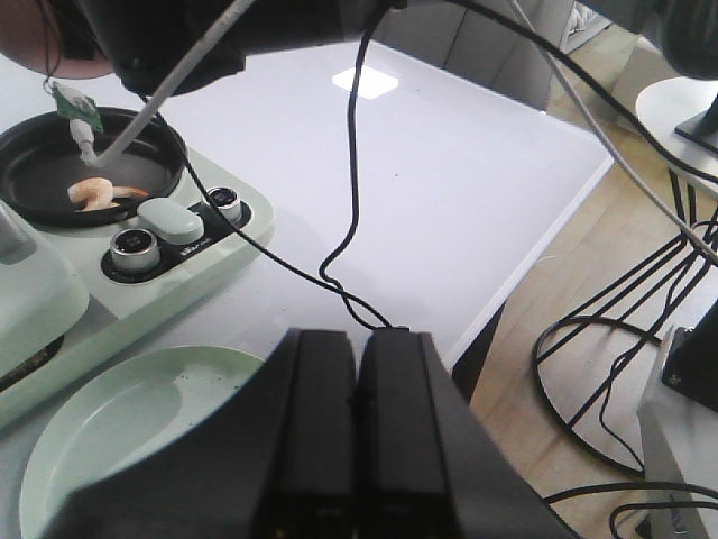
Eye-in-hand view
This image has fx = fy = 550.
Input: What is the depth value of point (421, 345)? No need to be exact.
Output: Point (421, 345) sits 4 inches from the camera.
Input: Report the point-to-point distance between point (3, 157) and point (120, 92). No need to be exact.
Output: The 3D distance between point (3, 157) and point (120, 92) comes to 11 inches.
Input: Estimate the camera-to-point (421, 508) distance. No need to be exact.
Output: The range from the camera to point (421, 508) is 3 inches.
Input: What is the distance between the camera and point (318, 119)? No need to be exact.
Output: The camera sees point (318, 119) at a depth of 29 inches.
